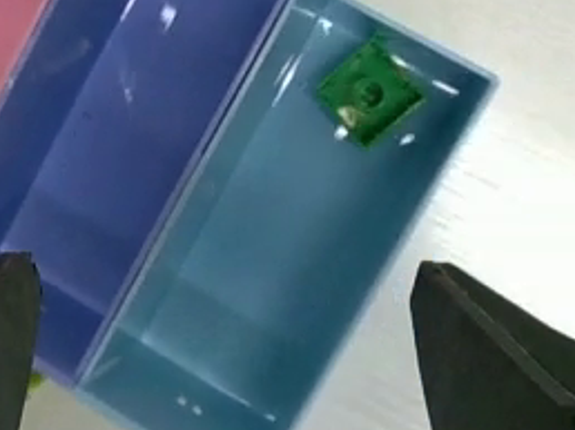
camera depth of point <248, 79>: 11.6in
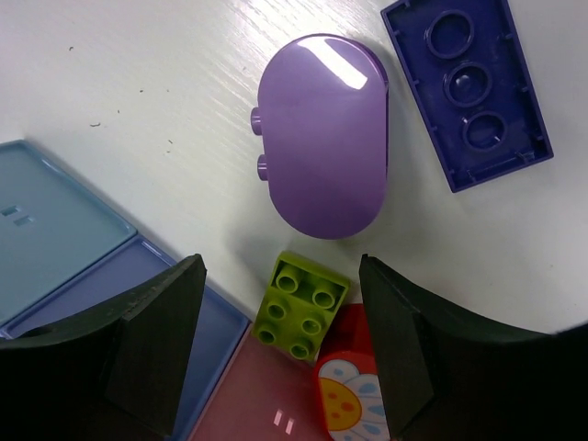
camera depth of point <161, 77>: 5.8in
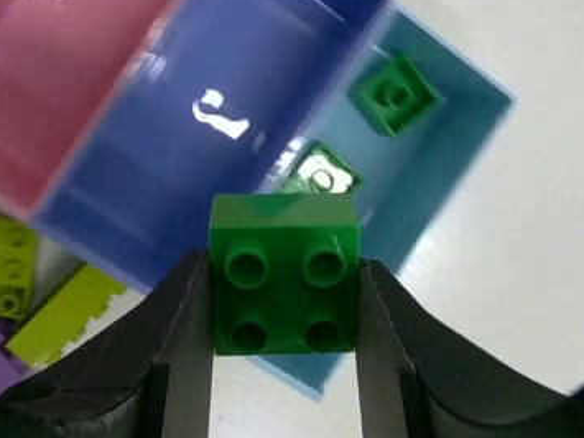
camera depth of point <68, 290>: 12.3in
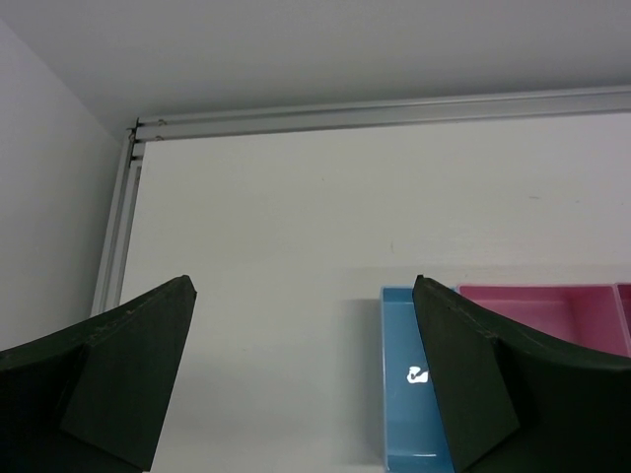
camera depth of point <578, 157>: 19.6in
